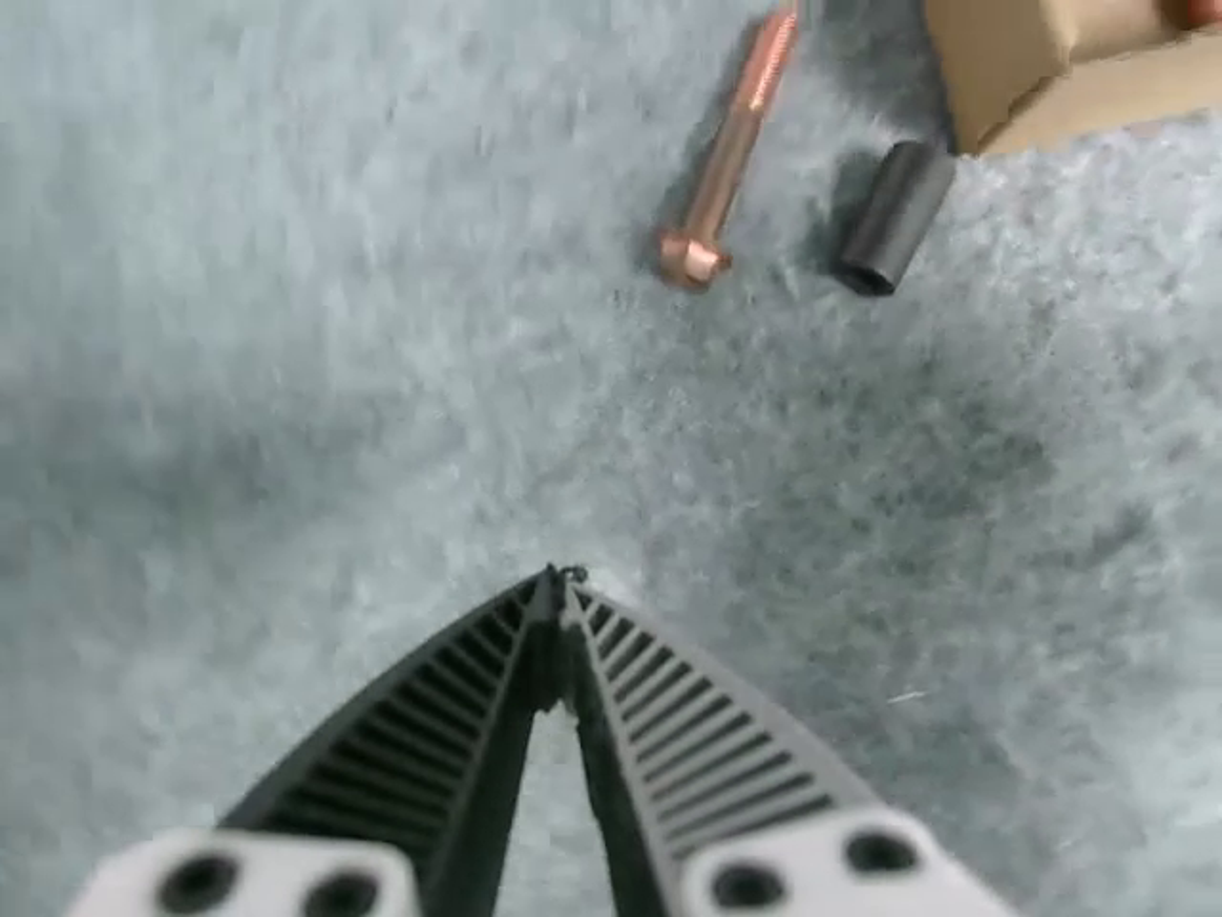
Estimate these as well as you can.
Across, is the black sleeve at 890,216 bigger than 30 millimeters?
No.

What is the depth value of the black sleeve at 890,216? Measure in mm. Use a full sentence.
The camera sees the black sleeve at 890,216 at a depth of 205 millimeters.

